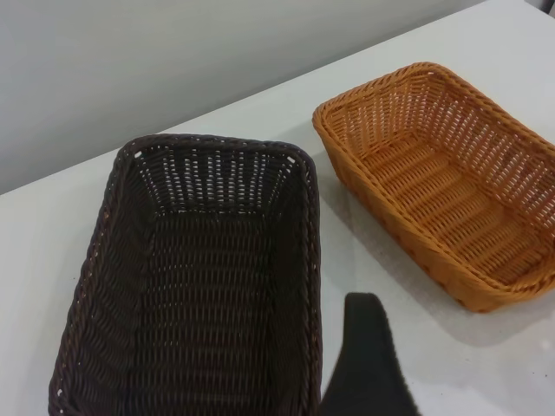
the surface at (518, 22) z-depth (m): 0.899
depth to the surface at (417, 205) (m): 0.631
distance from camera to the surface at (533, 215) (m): 0.604
